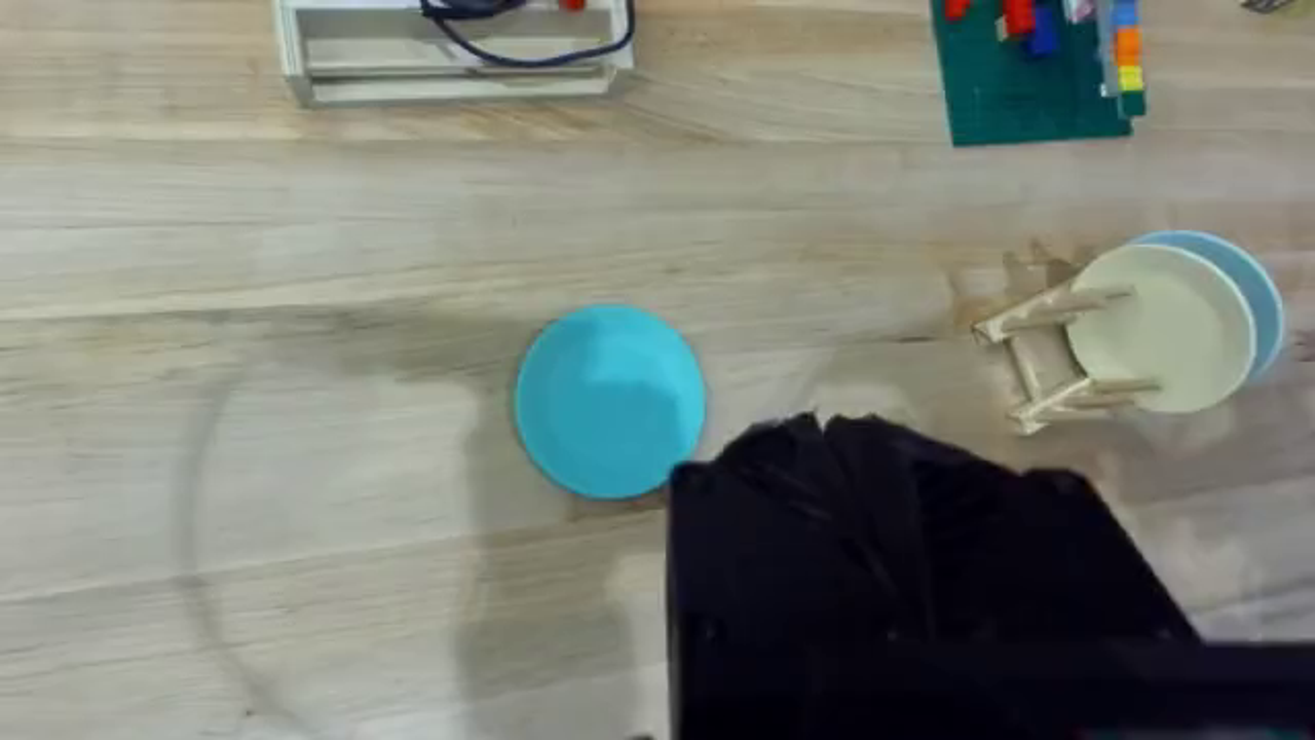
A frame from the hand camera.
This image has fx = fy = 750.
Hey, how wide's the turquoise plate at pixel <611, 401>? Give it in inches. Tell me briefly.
The turquoise plate at pixel <611, 401> is approximately 4.6 in in width.
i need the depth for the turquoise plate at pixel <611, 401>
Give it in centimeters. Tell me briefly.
The z-distance from the camera to the turquoise plate at pixel <611, 401> is 45.0 cm.
